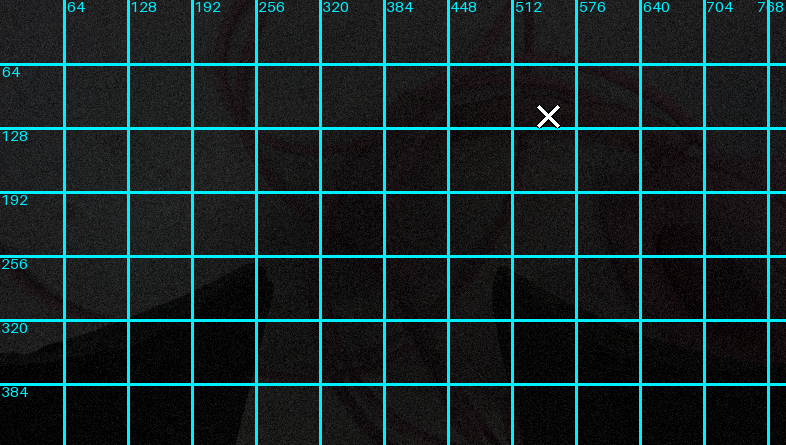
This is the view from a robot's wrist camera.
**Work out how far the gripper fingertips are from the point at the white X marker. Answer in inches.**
Distance is 3.6in.

